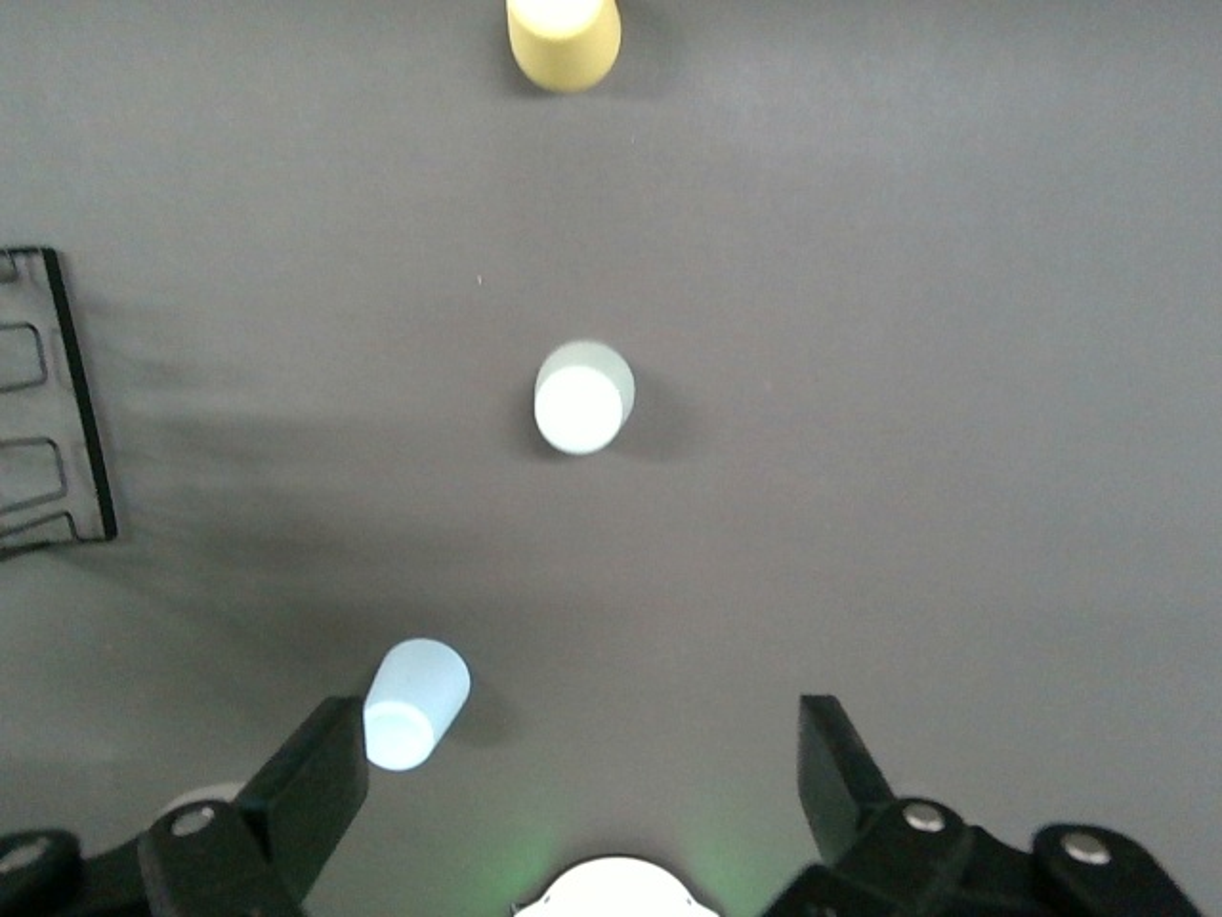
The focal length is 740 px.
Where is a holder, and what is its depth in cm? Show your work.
Pixel: (54, 411)
Opposite edges: (59, 262), (59, 541)
Apparent size = 541 - 262 = 279 px
Physical size ≈ 21.9 cm
Distance = focal length · physical size / apparent size = 740 · 21.9 / 279 = 58.1 cm
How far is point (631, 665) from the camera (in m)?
0.614
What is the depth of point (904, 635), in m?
0.606
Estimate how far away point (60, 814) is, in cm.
64.9
